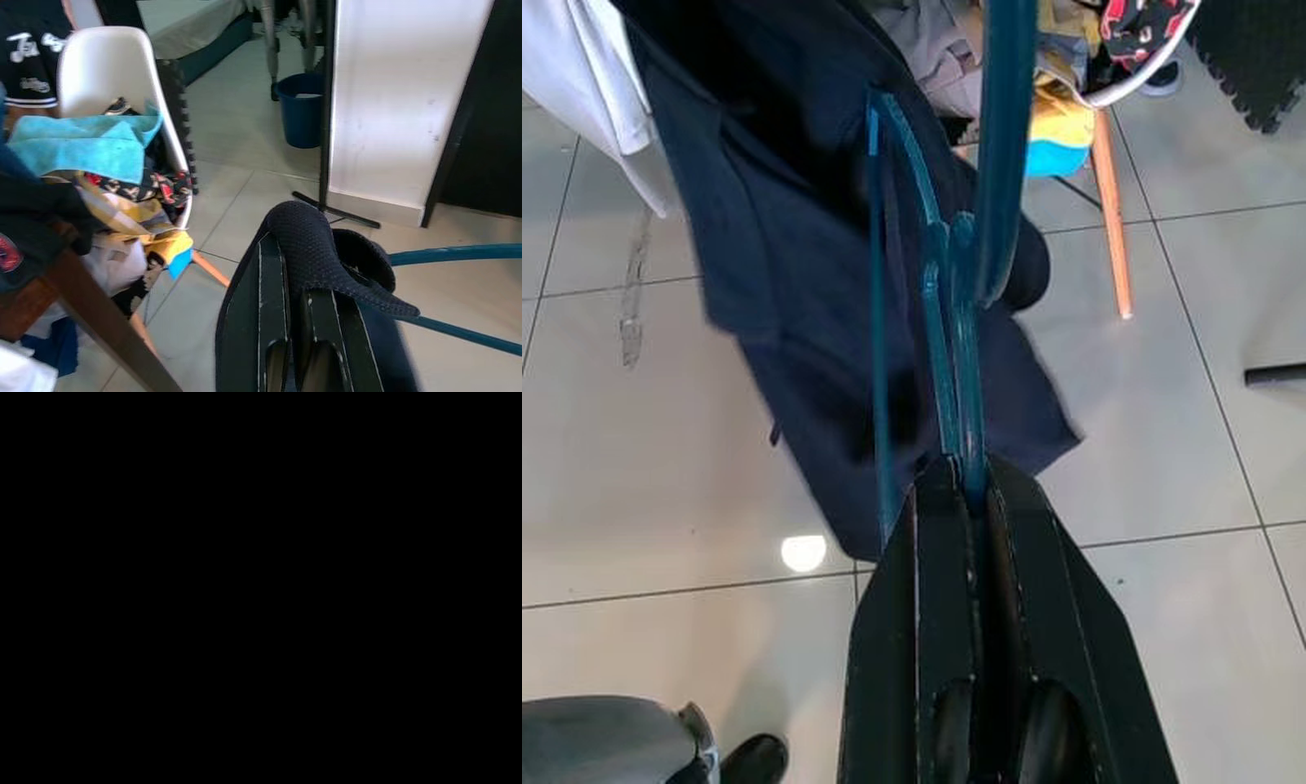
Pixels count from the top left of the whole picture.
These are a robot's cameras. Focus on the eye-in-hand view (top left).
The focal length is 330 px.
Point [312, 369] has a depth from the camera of 6.6 cm.
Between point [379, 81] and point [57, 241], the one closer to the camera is point [57, 241].
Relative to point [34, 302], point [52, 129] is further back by 27.7 cm.
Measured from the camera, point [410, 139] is 96.2 cm away.
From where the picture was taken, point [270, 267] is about 7.9 cm away.
